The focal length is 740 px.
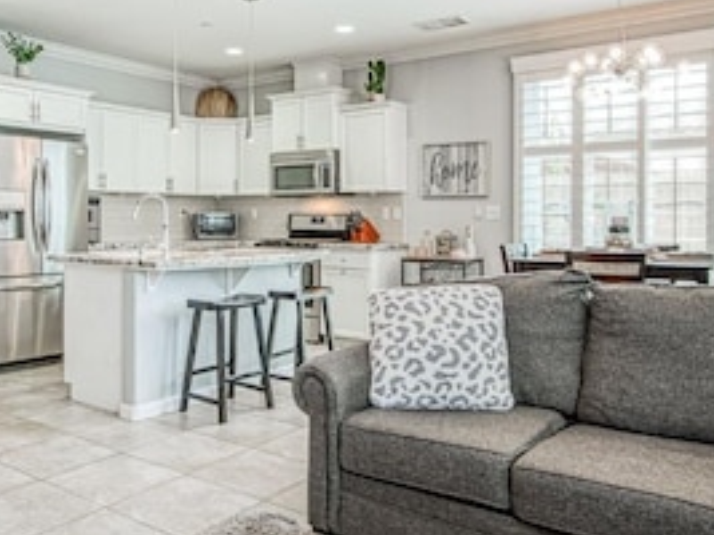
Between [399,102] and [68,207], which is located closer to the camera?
[68,207]

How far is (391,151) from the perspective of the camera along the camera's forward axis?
7.00 meters

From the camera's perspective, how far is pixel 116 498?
3.08m

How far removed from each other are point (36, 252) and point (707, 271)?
4.53m

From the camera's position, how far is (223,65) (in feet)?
25.0

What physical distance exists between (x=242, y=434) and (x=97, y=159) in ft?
12.1

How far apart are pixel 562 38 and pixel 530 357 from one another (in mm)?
4138

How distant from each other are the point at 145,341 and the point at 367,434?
2.06 metres

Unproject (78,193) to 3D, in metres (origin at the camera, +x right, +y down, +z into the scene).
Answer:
(-2.28, -0.60, 5.80)

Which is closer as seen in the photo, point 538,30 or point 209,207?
point 538,30

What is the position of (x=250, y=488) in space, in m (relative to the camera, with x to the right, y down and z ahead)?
(-0.48, 0.95, 3.28)

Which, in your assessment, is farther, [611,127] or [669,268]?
[611,127]

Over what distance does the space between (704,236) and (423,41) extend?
110 inches

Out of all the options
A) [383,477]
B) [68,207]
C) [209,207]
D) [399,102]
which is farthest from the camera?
[209,207]

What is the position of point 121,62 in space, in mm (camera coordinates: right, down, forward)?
(-2371, -2049, 7086)

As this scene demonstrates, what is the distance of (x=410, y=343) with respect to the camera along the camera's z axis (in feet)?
9.29

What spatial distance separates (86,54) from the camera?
6724mm

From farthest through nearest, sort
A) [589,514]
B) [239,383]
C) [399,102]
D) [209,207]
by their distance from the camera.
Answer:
[209,207] → [399,102] → [239,383] → [589,514]

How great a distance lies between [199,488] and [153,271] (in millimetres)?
1399

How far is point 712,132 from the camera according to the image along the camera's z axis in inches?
226

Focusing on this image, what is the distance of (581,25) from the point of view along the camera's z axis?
6101 millimetres

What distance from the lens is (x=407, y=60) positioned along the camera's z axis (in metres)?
7.07

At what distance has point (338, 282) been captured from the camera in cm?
712
